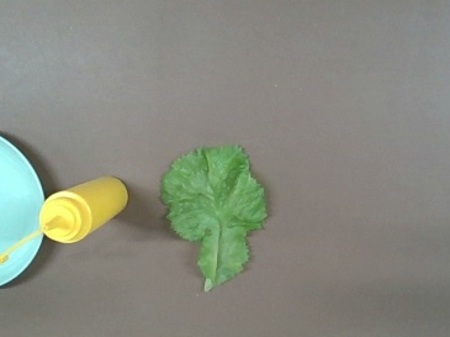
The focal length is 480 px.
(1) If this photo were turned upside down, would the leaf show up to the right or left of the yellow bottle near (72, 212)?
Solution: left
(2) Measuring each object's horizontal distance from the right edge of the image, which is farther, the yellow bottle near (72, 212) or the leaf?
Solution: the yellow bottle
